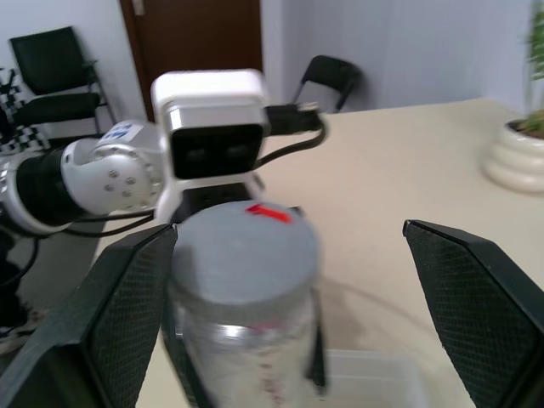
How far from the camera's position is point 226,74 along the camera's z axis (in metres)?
0.144

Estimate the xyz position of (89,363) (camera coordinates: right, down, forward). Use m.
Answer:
(-0.028, 0.027, 0.055)

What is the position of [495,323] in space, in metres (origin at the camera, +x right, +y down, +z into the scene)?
(0.045, 0.024, 0.065)

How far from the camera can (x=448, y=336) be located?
0.263 feet

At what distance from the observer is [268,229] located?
0.109m

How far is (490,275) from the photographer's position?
2.60 inches

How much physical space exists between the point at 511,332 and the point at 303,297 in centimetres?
4.9

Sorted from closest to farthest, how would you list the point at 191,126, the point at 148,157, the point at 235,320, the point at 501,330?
the point at 501,330 → the point at 235,320 → the point at 191,126 → the point at 148,157

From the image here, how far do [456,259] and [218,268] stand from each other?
0.060 m

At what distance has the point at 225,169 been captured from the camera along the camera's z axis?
0.550ft

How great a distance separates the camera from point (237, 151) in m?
0.156

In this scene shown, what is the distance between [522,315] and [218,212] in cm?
8.7

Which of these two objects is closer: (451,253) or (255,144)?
(451,253)

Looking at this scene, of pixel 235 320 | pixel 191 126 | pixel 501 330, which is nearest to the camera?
pixel 501 330

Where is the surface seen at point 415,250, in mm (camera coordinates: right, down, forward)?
(44, 15, 98)

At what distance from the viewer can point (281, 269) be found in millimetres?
95

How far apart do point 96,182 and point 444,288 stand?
225mm

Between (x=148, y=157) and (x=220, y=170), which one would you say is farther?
(x=148, y=157)

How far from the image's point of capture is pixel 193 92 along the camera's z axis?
5.35 inches

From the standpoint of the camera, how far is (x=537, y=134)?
1.584 ft

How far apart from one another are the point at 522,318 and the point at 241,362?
0.069 m

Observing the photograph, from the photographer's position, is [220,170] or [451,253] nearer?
[451,253]
